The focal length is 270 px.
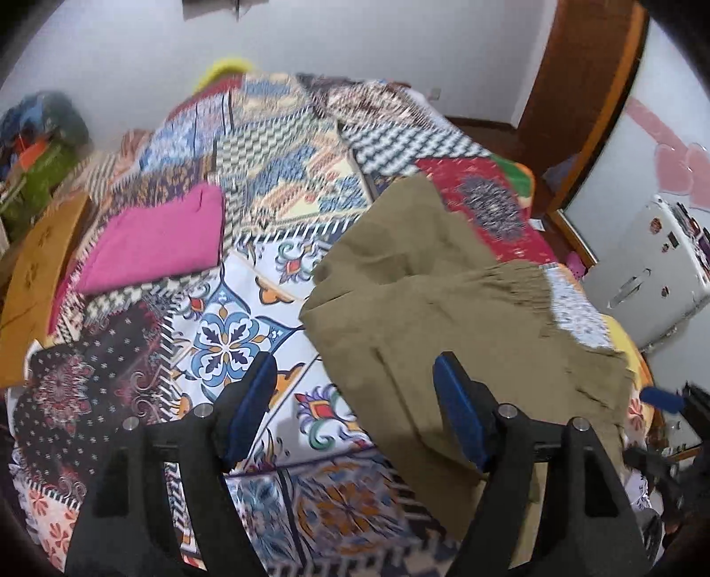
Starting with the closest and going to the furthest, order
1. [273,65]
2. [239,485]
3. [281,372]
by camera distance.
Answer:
[239,485] → [281,372] → [273,65]

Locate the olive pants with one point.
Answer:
(466, 310)

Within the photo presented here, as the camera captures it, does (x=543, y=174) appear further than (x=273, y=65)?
Yes

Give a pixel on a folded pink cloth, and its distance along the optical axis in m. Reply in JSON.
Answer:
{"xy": [155, 239], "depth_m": 0.287}

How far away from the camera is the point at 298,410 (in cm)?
16.3

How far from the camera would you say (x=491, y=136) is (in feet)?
5.491

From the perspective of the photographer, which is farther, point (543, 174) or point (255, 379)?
point (543, 174)

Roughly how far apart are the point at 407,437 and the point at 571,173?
1412 mm

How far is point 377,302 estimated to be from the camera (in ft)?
0.595

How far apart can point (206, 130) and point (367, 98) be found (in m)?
0.341

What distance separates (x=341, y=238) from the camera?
0.245 meters

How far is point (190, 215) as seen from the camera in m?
0.317

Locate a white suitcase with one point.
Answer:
(656, 270)

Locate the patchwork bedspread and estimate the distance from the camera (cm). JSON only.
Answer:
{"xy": [230, 337], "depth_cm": 20.7}

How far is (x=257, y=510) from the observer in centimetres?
11.7

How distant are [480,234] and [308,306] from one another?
0.758 ft

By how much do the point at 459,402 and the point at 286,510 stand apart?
0.407ft

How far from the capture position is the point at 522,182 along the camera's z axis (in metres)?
0.384

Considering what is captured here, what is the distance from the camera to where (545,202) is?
1.268 m

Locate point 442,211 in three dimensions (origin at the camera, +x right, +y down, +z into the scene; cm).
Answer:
(8.5, -7.3, 25.4)

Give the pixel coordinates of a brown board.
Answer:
(40, 275)

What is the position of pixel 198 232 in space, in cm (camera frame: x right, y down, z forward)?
(-19.9, -6.8, 29.9)
